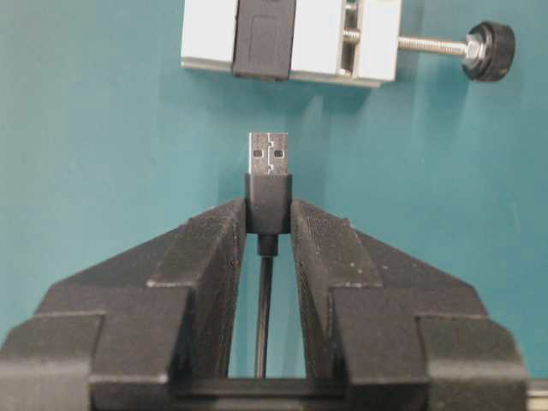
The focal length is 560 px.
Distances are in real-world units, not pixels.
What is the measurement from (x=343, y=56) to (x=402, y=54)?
0.122 feet

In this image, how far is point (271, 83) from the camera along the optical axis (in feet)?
0.588

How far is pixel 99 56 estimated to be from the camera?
0.170 meters

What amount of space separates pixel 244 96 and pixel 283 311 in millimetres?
71

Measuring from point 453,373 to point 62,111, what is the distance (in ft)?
0.468

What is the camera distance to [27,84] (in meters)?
0.167

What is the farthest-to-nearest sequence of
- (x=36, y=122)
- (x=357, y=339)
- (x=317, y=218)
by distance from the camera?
(x=36, y=122) → (x=317, y=218) → (x=357, y=339)

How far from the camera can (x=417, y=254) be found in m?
0.191

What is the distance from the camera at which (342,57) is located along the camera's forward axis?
0.515 feet

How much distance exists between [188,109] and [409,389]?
129mm

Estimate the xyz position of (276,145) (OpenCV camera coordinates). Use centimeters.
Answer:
(0.2, -2.0, 16.5)

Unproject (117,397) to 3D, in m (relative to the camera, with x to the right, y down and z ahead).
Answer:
(-0.018, 0.022, 0.066)

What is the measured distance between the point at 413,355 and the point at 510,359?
1.2 cm

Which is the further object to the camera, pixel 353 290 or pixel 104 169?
pixel 104 169

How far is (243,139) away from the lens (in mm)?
179

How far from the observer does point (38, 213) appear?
171 mm

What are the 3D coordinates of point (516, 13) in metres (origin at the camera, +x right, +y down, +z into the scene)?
(0.084, -0.068, 0.190)

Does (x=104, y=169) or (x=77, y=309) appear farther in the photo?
(x=104, y=169)

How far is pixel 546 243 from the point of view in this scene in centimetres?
19.7

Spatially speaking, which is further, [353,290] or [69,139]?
[69,139]

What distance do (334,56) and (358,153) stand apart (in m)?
0.044

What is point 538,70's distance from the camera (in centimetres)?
19.3

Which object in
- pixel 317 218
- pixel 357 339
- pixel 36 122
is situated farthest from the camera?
pixel 36 122
